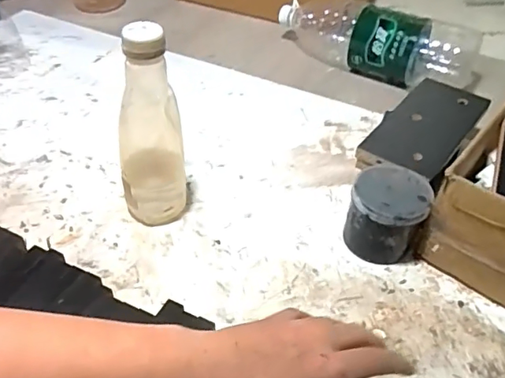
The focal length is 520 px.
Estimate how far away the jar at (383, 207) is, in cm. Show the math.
Edge pixels: (400, 166), (372, 263)
Physical span: about 11.3 cm
Apparent span = sqrt((400 - 372)^2 + (263 - 166)^2) = 101 px
Distance from the camera = focal length * physical span / apparent span = 520 * 11.3 / 101 = 58.2 cm
